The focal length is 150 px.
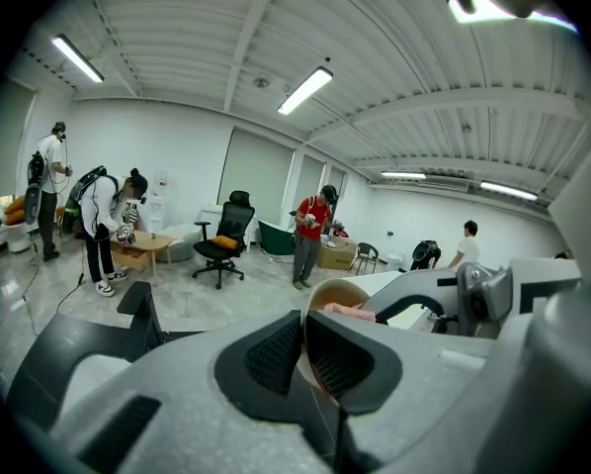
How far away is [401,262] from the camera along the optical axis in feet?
12.632

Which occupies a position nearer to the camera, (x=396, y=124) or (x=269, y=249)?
(x=396, y=124)

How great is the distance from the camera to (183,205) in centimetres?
250.1

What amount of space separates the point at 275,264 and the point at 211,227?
135.6 centimetres

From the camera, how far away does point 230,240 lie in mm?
1770

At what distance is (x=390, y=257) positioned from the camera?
3638 mm

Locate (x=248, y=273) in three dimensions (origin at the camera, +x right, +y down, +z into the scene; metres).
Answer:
(-0.717, 0.557, 2.196)

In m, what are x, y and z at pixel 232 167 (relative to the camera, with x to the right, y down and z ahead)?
(-1.353, -1.476, 2.914)

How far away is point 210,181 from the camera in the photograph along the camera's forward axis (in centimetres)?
268.7

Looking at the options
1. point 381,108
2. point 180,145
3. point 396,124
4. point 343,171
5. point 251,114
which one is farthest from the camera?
point 343,171

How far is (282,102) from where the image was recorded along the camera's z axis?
6.800ft

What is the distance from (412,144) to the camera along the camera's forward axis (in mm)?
2155

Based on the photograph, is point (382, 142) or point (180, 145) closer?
point (180, 145)

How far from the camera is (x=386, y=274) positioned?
1755 millimetres

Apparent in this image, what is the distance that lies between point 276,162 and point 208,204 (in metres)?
1.803

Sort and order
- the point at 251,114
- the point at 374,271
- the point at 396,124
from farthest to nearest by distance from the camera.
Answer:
the point at 374,271, the point at 251,114, the point at 396,124

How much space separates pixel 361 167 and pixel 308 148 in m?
1.601

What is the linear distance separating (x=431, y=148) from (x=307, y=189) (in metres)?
2.985

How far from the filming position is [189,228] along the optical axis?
2.205 meters

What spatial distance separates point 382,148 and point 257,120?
2.792m

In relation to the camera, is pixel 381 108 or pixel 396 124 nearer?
pixel 381 108

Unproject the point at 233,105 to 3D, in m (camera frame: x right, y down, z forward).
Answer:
(-1.230, -2.543, 2.225)

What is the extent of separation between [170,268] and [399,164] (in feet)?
15.763
